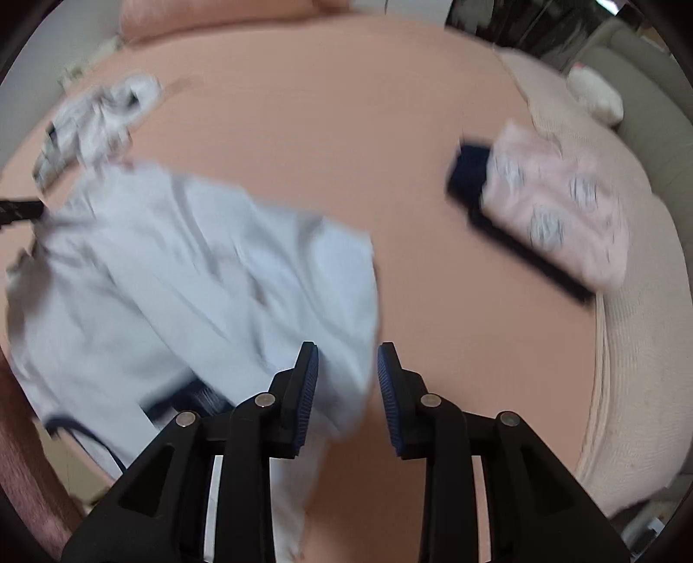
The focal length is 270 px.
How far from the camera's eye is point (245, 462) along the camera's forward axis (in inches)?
2.02

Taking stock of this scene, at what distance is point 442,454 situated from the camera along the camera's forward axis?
0.054 metres

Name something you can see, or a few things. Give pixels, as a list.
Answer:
- pale blue shirt (195, 259)
